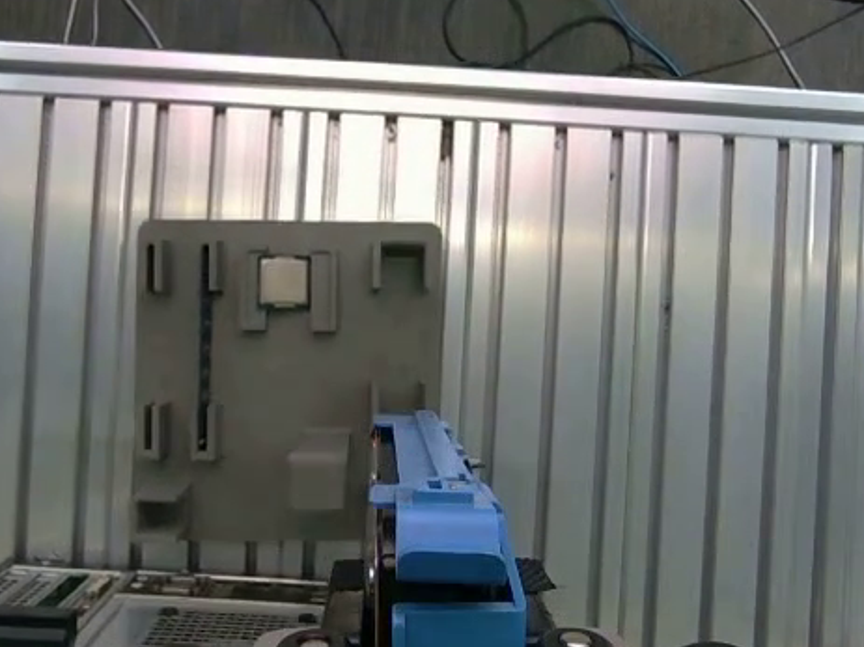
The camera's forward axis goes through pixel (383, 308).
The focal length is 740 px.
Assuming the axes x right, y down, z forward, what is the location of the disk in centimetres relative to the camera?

[0.9, 4.1, 12.4]

